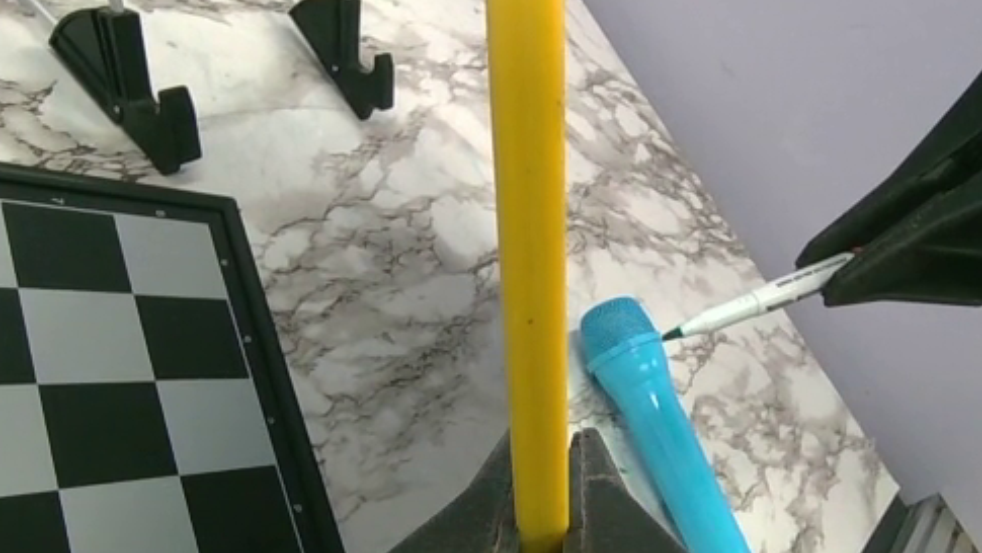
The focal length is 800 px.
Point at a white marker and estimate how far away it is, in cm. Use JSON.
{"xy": [802, 282], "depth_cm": 27.9}
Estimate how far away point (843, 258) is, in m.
0.28
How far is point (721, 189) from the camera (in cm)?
85.8
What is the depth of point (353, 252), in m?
0.41
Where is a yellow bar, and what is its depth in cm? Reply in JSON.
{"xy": [525, 225], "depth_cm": 7.6}
